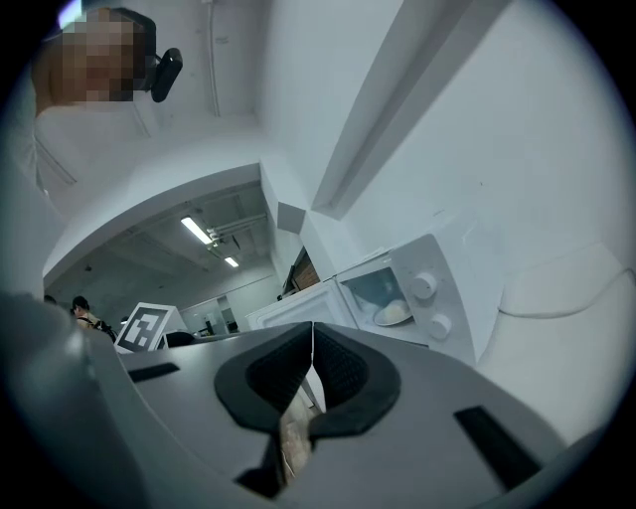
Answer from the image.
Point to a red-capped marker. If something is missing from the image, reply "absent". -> absent
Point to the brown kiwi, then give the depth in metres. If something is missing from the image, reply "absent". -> absent
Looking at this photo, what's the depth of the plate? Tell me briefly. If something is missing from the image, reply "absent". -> Roughly 0.41 meters.
